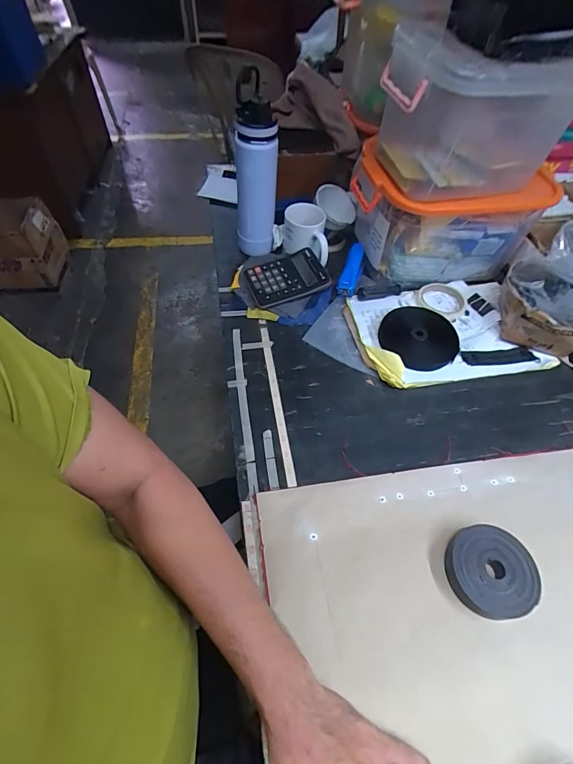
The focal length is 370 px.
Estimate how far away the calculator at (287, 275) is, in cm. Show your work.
Endpoints: (246, 291), (322, 266)
Physical size ≈ 15.0 cm
Apparent size = √((322 - 246)² + (291 - 266)²) = 80 px
Depth = focal length · physical size / apparent size = 370 · 15.0 / 80 = 69.4 cm
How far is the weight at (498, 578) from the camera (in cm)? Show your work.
Endpoints: (445, 572), (539, 572)
Physical size ≈ 11.2 cm
Apparent size = 539 - 445 = 94 px
Depth = focal length · physical size / apparent size = 370 · 11.2 / 94 = 44.1 cm
